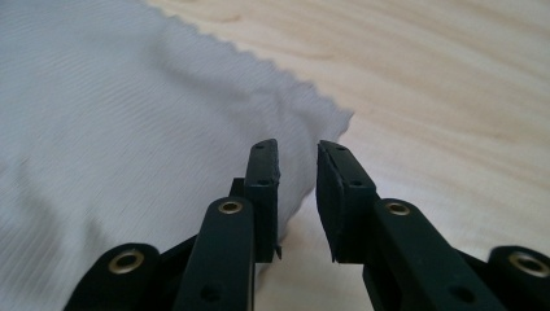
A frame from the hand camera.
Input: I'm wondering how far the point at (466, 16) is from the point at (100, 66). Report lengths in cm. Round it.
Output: Around 24 cm.
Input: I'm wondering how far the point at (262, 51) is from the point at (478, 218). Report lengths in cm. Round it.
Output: Around 15 cm.
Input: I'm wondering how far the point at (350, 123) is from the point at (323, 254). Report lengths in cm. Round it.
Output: Around 7 cm.
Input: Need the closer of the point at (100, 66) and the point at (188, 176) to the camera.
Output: The point at (188, 176).
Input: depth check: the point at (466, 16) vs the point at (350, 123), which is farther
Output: The point at (466, 16).
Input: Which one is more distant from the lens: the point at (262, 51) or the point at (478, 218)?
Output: The point at (262, 51).
